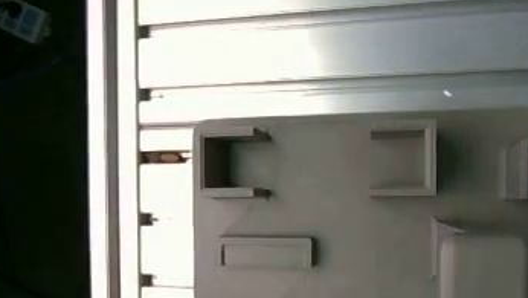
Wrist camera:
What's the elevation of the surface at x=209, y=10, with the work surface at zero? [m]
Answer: 0.000
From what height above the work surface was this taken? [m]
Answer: 0.355
